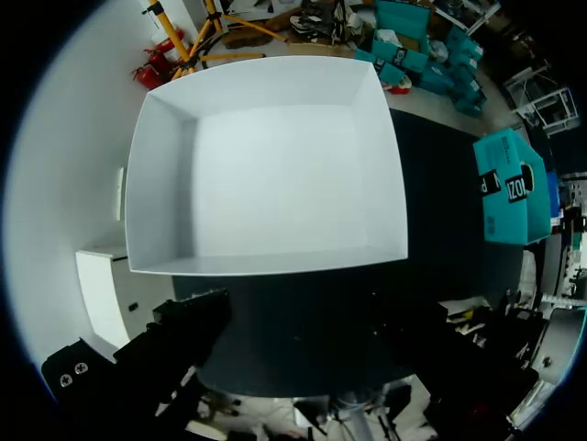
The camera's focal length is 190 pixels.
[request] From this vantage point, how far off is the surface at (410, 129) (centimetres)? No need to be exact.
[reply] Roughly 35 centimeters.
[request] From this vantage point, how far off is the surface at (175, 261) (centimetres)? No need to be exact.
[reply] It's about 29 centimeters away.
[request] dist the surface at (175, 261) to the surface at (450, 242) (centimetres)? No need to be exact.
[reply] My estimate is 58 centimeters.
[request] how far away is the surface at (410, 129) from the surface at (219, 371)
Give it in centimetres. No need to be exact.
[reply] The distance is about 73 centimeters.
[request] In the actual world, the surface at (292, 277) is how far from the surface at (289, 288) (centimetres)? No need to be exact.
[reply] Roughly 2 centimeters.
